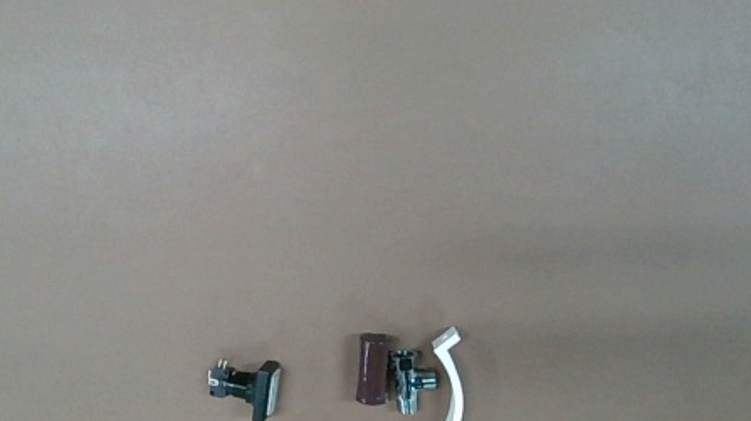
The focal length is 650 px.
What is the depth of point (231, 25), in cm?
56.7
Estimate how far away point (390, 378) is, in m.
0.61
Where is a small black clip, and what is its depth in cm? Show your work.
Pixel: (251, 388)
Edges: (208, 389), (277, 392)
Apparent size = sqrt((277 - 208)^2 + (392 - 389)^2) = 69 px
Actual size ≈ 6.5 cm
Depth = focal length * actual size / apparent size = 650 * 6.5 / 69 = 61.2 cm
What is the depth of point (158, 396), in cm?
62.7
